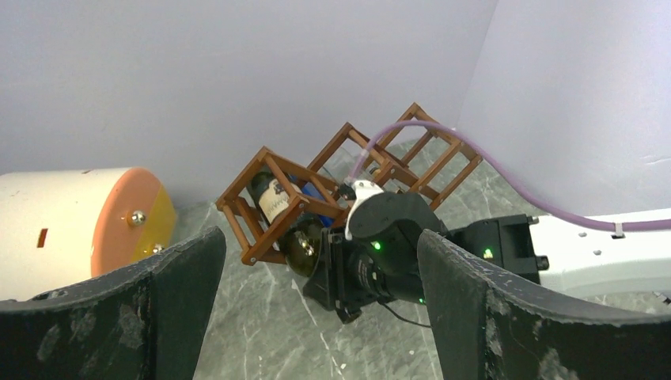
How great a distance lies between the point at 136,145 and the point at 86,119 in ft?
0.28

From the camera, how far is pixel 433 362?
1.750ft

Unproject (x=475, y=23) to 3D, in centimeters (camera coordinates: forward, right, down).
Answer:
(81.8, 33.9, -40.8)

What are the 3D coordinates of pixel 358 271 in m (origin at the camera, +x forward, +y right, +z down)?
(0.387, 0.026, 0.089)

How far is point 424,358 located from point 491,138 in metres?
0.64

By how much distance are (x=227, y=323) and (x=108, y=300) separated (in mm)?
544

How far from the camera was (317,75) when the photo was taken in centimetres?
71.1

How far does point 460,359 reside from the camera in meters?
0.10

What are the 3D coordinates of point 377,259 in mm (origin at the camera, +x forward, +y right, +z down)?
(314, 39, 62)

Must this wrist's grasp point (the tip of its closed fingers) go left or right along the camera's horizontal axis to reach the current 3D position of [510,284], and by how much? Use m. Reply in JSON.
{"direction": "right", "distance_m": 0.050}

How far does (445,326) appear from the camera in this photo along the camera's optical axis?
0.363 ft

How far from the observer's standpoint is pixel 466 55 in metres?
0.87

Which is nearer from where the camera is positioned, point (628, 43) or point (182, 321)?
point (182, 321)

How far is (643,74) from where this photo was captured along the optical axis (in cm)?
60.6

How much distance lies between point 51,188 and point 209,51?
1.052 ft

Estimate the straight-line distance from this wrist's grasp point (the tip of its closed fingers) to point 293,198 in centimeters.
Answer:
30.9

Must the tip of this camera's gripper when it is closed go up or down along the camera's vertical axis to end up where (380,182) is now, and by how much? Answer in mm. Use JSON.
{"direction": "up", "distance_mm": 32}

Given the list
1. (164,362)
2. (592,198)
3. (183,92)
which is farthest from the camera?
(592,198)

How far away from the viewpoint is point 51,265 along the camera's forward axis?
37.1 centimetres

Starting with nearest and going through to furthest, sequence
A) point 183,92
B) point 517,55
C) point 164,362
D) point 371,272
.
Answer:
point 164,362 → point 371,272 → point 183,92 → point 517,55

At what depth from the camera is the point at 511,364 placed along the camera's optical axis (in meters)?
0.07

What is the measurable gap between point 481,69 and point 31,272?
3.254ft

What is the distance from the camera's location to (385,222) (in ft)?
0.97

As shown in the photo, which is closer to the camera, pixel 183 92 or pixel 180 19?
pixel 180 19

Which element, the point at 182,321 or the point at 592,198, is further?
the point at 592,198

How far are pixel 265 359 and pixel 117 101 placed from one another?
485 millimetres

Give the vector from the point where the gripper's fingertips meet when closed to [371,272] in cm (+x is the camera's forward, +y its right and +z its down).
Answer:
(22.1, 4.6, 7.0)
